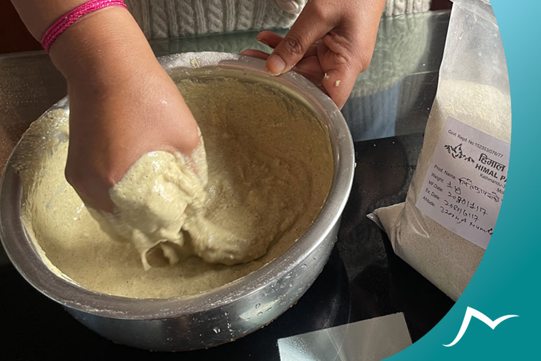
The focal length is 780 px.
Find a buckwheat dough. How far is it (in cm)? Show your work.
Location: (236, 198)
Opposite edges: (32, 237), (330, 155)
Size in the image = sqrt((330 - 32)^2 + (237 - 155)^2) = 309 px
Actual size: about 24.8 cm
Distance from the camera = focal length * actual size / size in the image = 780 * 24.8 / 309 = 62.6 cm
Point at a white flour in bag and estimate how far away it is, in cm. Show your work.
Location: (421, 228)
Opposite edges: (423, 275), (472, 83)
Size in the image = sqrt((472 - 423)^2 + (275 - 83)^2) = 198 px
Actual size: about 14.9 cm
Distance from the camera = focal length * actual size / size in the image = 780 * 14.9 / 198 = 58.7 cm
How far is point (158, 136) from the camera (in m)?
0.520
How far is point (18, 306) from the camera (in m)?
0.609
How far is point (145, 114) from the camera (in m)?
0.510
